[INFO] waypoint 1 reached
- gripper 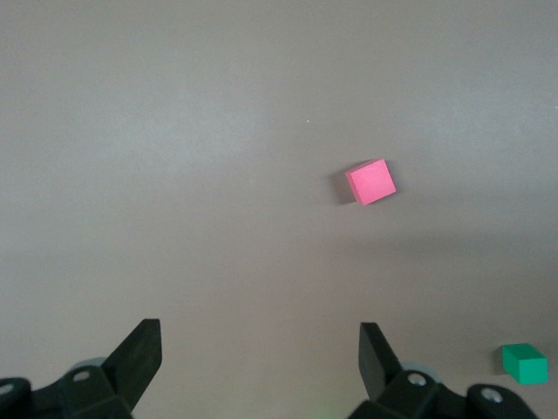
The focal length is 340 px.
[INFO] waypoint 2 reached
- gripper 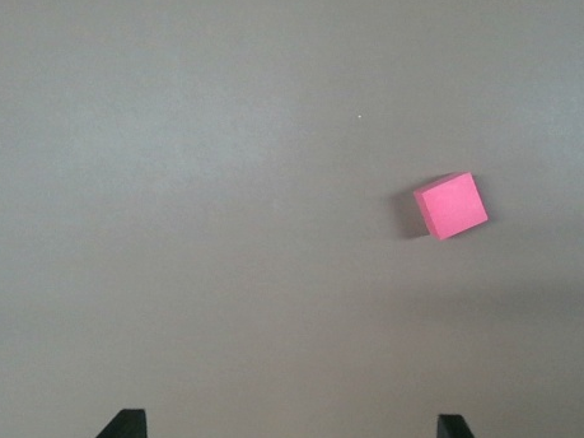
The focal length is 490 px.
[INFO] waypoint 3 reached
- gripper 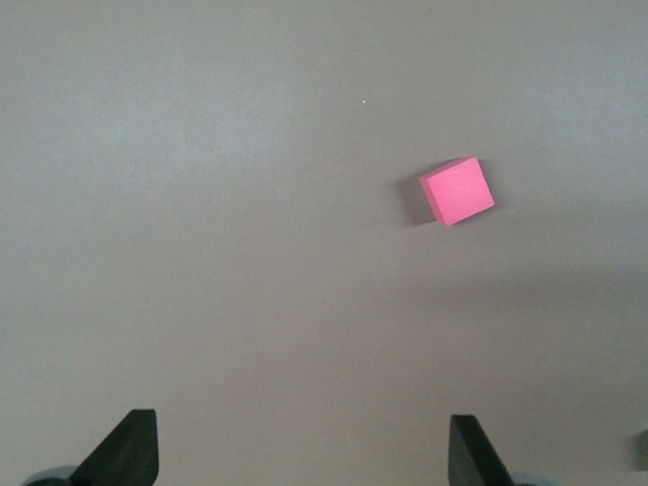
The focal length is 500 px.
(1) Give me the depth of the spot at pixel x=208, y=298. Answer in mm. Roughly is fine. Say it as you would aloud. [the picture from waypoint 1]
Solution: Six hundred sixty-three millimetres.
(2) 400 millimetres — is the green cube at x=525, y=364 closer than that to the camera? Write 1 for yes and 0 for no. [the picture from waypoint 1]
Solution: 0
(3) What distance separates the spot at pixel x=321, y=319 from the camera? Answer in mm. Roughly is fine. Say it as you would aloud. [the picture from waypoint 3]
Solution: Six hundred forty-five millimetres.
